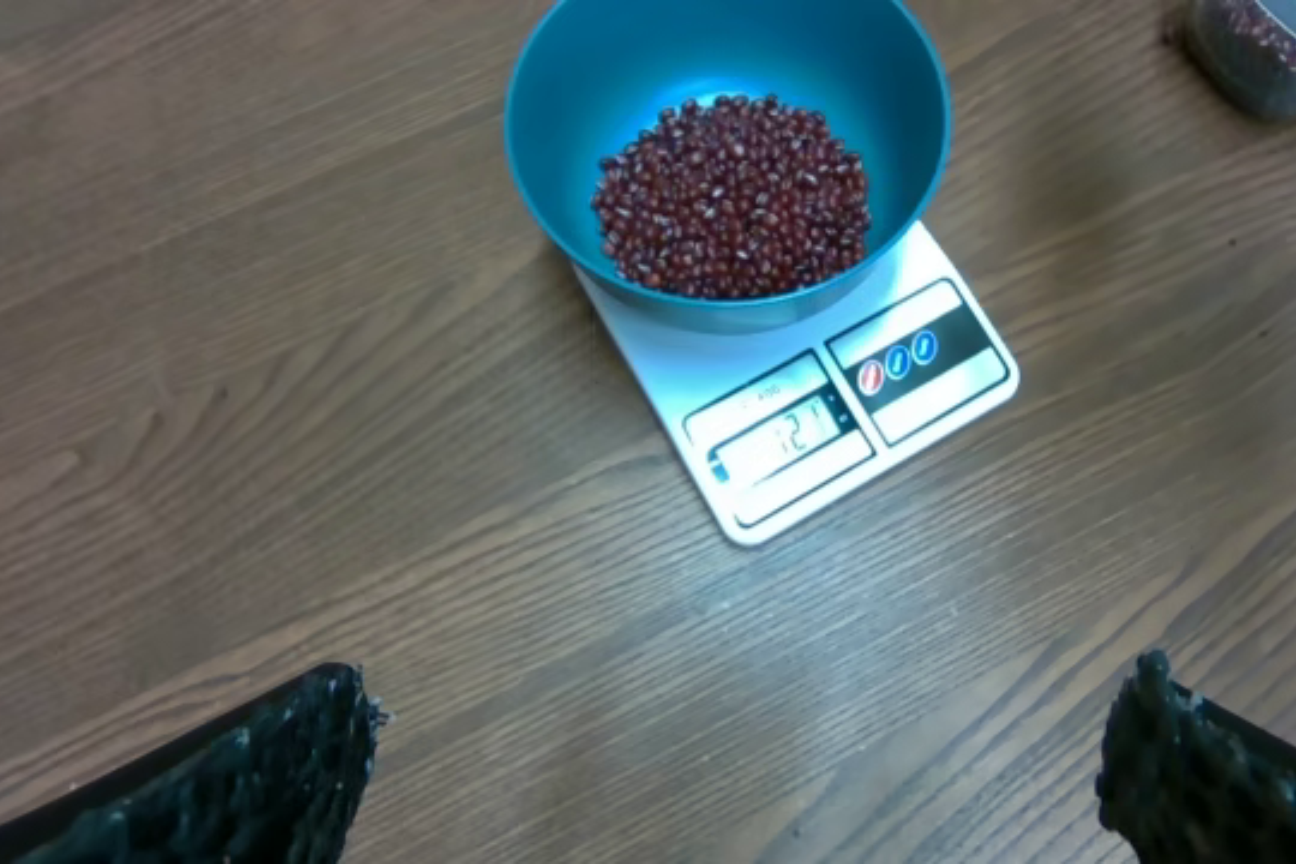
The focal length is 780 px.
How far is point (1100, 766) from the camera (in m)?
0.319
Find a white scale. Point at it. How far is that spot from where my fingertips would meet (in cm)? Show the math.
Where the fingertips would meet: at (745, 709), depth ≈ 9.5 cm
White scale: at (805, 404), depth ≈ 34.6 cm
Ahead = object depth − fingertip depth = 34.6 − 9.5 = 25.1 cm
Right of the fingertips ≈ 2.4 cm
Down from the fingertips ≈ -4.7 cm
Straight-line distance = √(ahead² + right² + down²) = √(25.1² + 2.4² + (-4.7)²) = 25.6 cm
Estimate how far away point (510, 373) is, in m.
0.370
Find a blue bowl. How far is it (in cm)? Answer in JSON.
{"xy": [622, 56], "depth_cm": 34.1}
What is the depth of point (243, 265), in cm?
38.8
